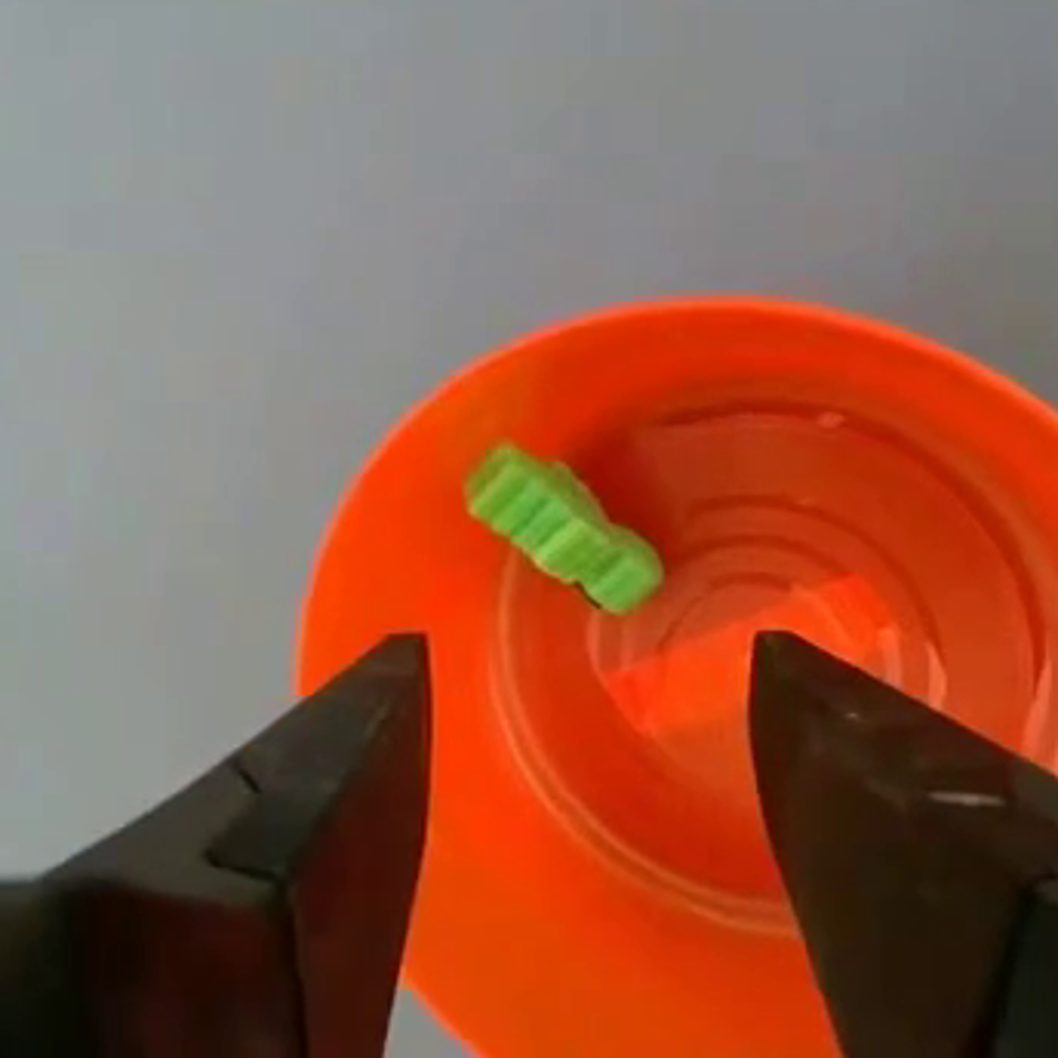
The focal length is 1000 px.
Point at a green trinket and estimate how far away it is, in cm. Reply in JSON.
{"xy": [564, 533], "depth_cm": 14.5}
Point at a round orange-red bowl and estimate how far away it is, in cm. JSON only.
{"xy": [681, 739], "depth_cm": 17.0}
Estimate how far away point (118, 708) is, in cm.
22.2
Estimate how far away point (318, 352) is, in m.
0.183
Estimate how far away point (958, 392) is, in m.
0.109
